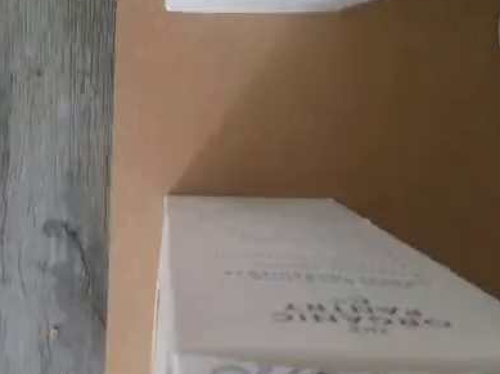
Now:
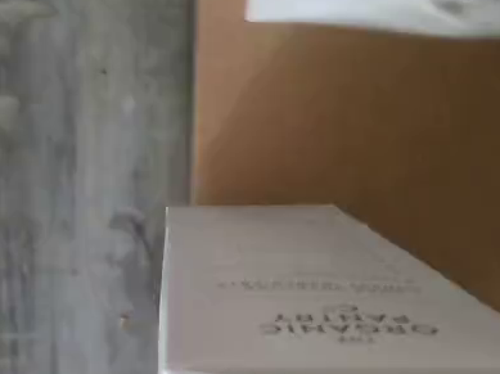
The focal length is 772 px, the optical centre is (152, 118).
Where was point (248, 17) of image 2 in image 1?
[168, 5]
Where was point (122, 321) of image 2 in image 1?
[54, 333]
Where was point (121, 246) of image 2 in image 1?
[55, 253]
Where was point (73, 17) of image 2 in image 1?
[7, 18]
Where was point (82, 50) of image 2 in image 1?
[16, 51]
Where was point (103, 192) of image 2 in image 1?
[36, 197]
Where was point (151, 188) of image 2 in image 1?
[86, 193]
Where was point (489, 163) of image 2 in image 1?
[415, 157]
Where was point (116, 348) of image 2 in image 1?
[49, 362]
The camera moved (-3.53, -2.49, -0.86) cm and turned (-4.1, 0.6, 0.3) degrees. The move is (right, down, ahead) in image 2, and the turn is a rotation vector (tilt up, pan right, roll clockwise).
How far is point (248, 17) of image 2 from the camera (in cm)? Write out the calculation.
In image 1: (168, 5)
Lens distortion: small
Without the rotation = (168, 5) rotated by (4.1, -0.6, -0.3) degrees = (159, -52)
Disparity in x = 159 - 248 = -89 px
Pixels from centre = 159 - 152 = 7 px
Depth = (focal length * move right - pixels from centre * move ahead) / disparity = (772 * (-3.53) - 7 * (-0.86)) / (-89) = (-2725.16 - (-6.02)) / (-89) = -2719.14 / (-89) = 30.6 cm
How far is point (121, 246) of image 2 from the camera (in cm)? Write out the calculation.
In image 1: (55, 253)
Lens distortion: small
Without the rotation = (55, 253) rotated by (4.1, -0.6, -0.3) degrees = (48, 197)
Disparity in x = 48 - 121 = -73 px
Pixels from centre = 48 - 152 = -104 px
Depth = (focal length * move right - pixels from centre * move ahead) / disparity = (772 * (-3.53) - (-104) * (-0.86)) / (-73) = (-2725.16 - 89.44) / (-73) = -2814.6 / (-73) = 38.6 cm
